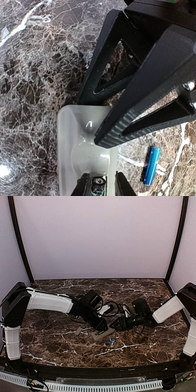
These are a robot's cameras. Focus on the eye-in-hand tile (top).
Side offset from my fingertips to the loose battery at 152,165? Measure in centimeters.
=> Right by 5.3 cm
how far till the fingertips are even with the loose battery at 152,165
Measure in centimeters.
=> 3.7 cm
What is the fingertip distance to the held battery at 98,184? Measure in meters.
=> 0.008 m
